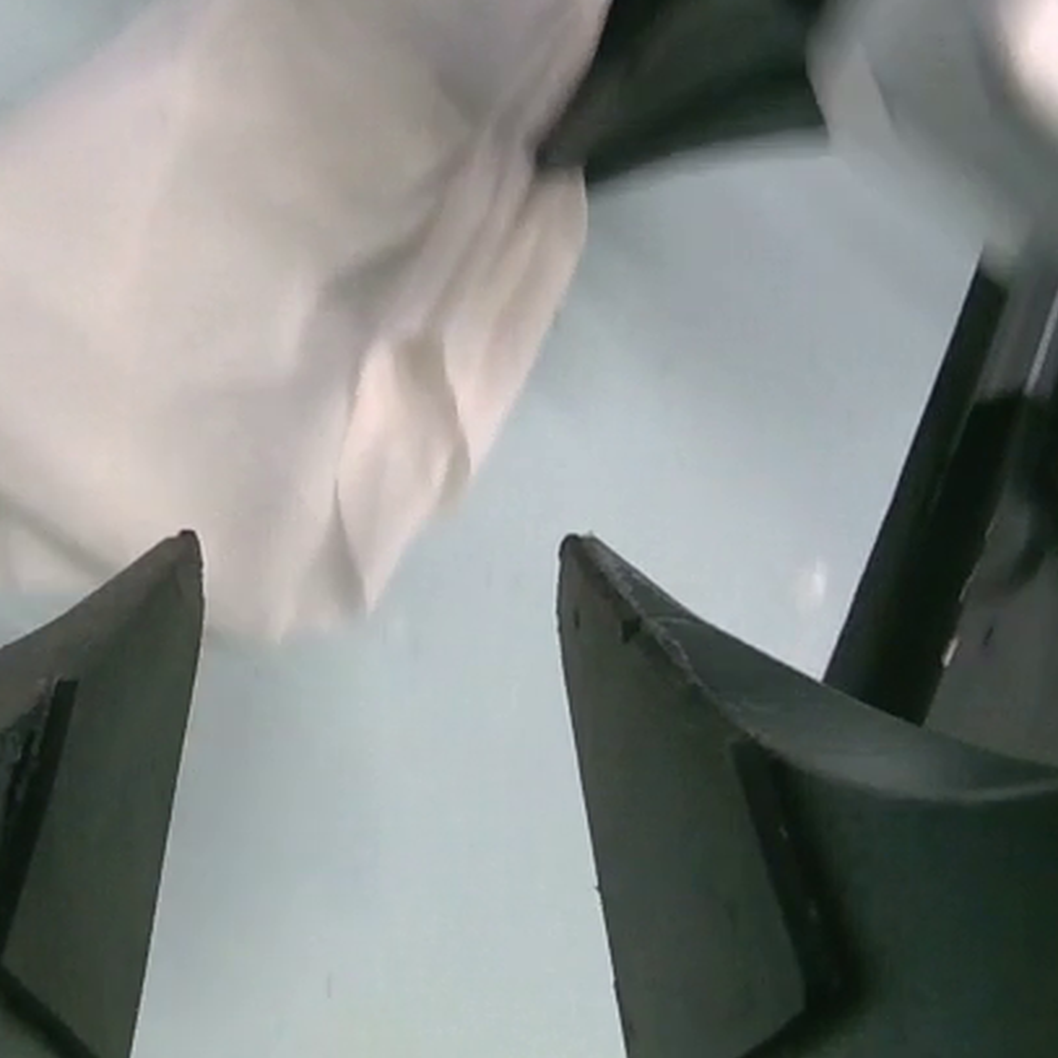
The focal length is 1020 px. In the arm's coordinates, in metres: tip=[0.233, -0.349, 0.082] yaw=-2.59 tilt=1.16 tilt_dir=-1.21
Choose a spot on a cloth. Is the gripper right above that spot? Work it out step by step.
Cloth: pixel (232, 295)
Spot straight below the gripper: (240, 603)
Error right in the image ≈ -0.005 m
Error up in the image ≈ 0.066 m
Image right, in the arm's axes = (cos(yaw), sin(yaw)) = (cos(-2.59), sin(-2.59)) = (-0.852, -0.524)
Image up, in the arm's axes = (-sin(yaw), cos(yaw)) = (0.524, -0.852)
Move = error right × image right + error up × image up = -0.005 × (-0.852, -0.524) + 0.066 × (0.524, -0.852) = (0.039, -0.054) m
New position = tip + move = (0.233, -0.349) + (0.039, -0.054) = (0.272, -0.403) m
Length of the move = √(0.039² + (-0.054)²) = 0.067 m
Lined up (within 0.02 m)? 0.067 ≥ 0.02, so no
